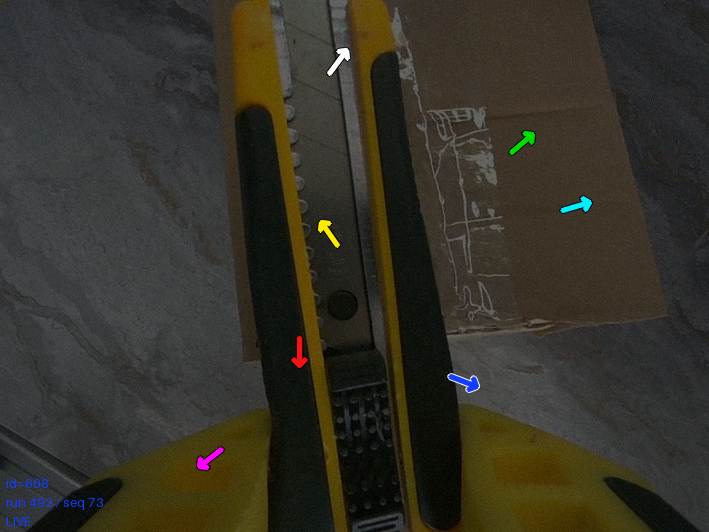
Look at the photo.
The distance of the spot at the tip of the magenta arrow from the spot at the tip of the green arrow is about 133mm.
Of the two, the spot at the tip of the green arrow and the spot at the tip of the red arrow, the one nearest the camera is the spot at the tip of the red arrow.
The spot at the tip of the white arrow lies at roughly 79mm from the camera.
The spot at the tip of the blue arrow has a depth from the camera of 287mm.
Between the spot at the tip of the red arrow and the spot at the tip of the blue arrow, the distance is 241mm.
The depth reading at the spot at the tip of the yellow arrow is 81mm.
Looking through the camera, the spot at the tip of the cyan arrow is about 138mm away.
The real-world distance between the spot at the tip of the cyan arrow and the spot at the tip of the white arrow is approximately 98mm.
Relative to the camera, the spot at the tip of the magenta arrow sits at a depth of 67mm.
